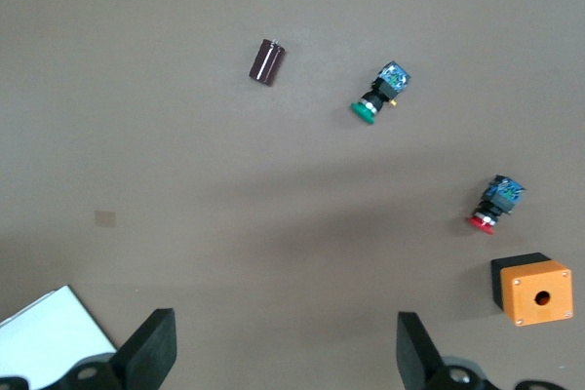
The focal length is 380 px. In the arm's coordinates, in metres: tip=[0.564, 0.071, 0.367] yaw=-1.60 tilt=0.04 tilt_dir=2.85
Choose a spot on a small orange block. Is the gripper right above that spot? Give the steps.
Small orange block: at (531, 285)
Going straight down, the gripper lands at: (306, 184)
Error right in the picture ≈ 0.295 m
Error up in the picture ≈ -0.129 m
Picture right, in the arm's axes = (cos(yaw), sin(yaw)) = (cos(-1.60), sin(-1.60)) = (-0.029, -1.000)
Picture up, in the arm's axes = (-sin(yaw), cos(yaw)) = (1.000, -0.029)
Move = error right · picture right + error up · picture up = 0.295 · (-0.029, -1.000) + (-0.129) · (1.000, -0.029) = (-0.138, -0.291) m
Goal = tip + move = (0.564, 0.071) + (-0.138, -0.291) = (0.426, -0.220) m
Distance to move = √((-0.138)² + (-0.291)²) = 0.322 m
Lined up (within 0.02 m)? 0.322 ≥ 0.02, so no
